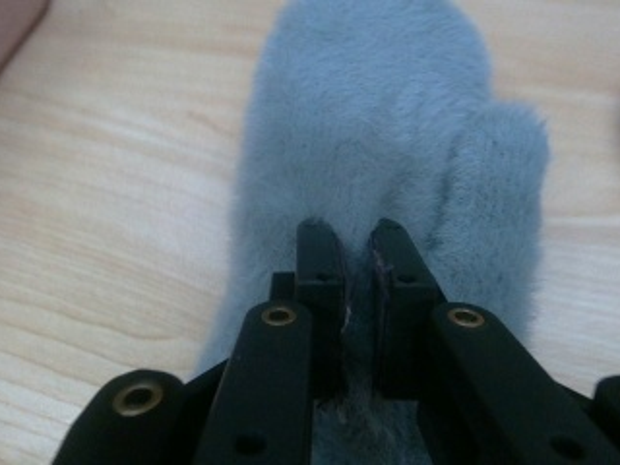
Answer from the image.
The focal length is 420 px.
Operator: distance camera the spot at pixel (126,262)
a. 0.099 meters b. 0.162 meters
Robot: b.
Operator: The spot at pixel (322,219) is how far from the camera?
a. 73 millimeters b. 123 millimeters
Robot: b.
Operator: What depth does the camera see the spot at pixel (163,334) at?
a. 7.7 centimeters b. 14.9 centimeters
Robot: b.
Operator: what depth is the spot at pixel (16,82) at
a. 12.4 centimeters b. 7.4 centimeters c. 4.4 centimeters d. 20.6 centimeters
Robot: d.
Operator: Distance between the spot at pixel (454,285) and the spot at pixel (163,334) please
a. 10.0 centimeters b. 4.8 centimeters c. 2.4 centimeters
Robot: a.
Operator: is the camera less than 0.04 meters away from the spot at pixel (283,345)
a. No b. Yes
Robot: a.
